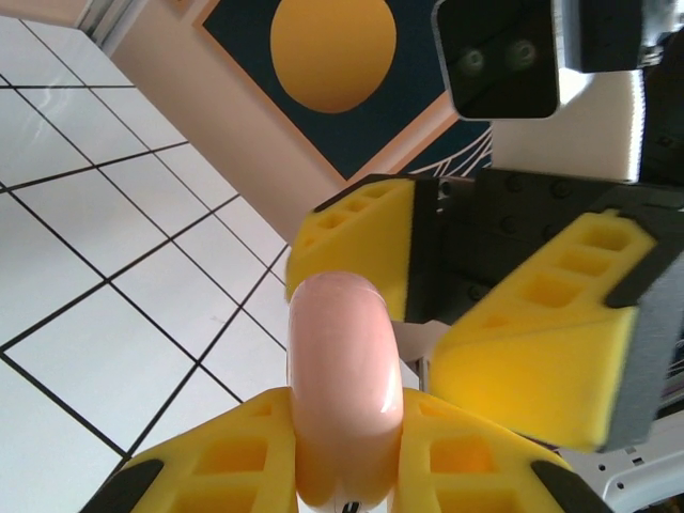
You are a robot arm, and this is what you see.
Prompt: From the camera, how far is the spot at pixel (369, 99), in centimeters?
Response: 60.9

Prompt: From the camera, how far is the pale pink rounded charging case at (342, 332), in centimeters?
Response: 7.3

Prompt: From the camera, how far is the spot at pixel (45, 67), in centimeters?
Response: 45.1

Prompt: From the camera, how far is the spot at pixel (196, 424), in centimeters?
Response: 32.1

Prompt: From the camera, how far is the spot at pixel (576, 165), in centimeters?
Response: 14.6

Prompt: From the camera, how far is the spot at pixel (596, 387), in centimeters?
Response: 8.3

